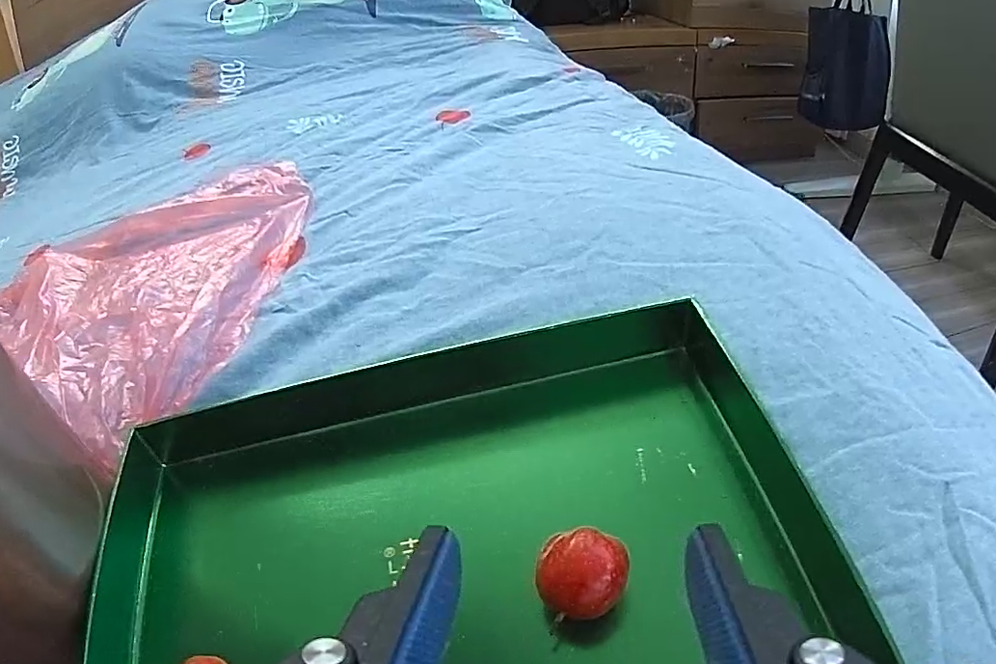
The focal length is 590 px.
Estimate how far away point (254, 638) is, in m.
0.202
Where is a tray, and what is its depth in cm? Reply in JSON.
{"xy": [254, 514], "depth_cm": 24.4}
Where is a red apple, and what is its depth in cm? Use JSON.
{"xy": [580, 567], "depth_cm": 19.5}
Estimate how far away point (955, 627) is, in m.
0.180
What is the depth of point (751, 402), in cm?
24.0
